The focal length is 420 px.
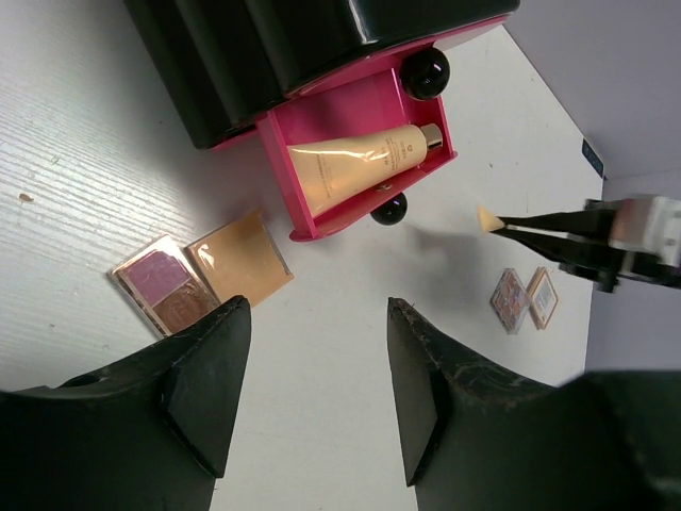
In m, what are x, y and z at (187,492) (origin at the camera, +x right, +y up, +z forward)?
(-0.031, -0.049, 0.087)

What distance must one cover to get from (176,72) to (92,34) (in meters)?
0.064

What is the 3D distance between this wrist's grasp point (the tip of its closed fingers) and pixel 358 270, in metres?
0.269

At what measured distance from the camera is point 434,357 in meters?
0.089

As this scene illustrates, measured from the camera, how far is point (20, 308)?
24.7 cm

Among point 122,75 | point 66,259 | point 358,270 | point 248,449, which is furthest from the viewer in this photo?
point 358,270

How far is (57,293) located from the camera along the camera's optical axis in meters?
0.259

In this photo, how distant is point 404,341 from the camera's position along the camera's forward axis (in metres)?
0.107

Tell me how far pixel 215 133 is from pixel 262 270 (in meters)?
0.114

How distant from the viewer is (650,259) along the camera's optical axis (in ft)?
1.040

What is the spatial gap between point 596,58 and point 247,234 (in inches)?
24.16

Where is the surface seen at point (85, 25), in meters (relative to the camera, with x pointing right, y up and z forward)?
(-0.163, 0.155, 0.273)

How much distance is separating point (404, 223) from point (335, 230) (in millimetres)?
208

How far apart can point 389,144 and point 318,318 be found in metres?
0.170

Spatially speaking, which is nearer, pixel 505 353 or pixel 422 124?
pixel 422 124

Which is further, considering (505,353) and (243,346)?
(505,353)

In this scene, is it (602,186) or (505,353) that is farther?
(602,186)

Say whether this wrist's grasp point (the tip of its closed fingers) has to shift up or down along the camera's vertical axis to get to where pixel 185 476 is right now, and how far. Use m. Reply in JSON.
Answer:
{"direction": "down", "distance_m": 0.028}

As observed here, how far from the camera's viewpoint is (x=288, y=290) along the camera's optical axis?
0.365 metres

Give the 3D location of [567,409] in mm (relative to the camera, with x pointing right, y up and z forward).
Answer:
(22, -14, 39)

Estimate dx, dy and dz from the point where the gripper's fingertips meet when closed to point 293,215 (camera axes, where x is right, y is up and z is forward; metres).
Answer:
(-0.020, 0.046, 0.124)

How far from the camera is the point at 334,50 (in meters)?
0.189

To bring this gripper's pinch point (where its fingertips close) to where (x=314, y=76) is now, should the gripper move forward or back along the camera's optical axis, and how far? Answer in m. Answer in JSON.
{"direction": "forward", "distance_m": 0.047}

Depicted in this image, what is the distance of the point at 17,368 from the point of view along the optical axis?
0.804ft

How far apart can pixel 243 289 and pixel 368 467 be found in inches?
9.07

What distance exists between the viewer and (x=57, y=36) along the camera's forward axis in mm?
263

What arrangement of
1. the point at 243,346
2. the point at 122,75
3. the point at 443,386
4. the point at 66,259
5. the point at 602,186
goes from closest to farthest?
the point at 443,386 < the point at 243,346 < the point at 66,259 < the point at 122,75 < the point at 602,186
